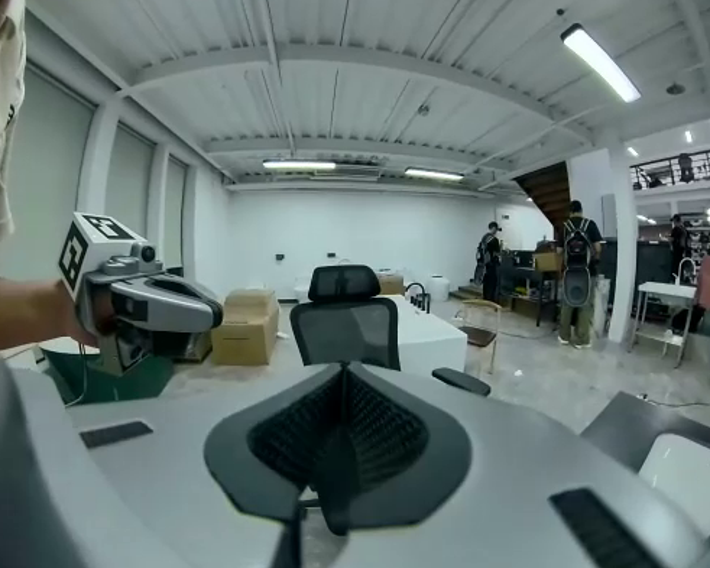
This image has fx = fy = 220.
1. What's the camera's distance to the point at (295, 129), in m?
2.589
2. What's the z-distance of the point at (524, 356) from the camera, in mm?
2101
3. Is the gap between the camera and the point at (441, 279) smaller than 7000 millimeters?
Yes
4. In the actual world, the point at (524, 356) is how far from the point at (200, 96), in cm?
460.9
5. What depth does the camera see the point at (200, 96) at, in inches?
61.0
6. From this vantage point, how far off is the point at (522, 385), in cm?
163.4
